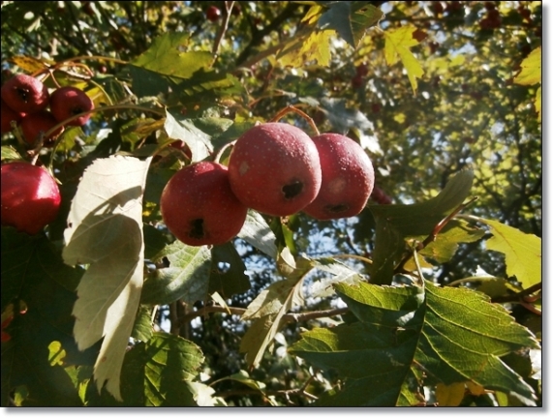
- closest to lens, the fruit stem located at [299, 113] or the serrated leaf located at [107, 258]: the serrated leaf
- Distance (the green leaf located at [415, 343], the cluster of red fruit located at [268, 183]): 5.1 centimeters
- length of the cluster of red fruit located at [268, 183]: 4.3 centimeters
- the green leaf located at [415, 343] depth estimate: 18.3 centimeters
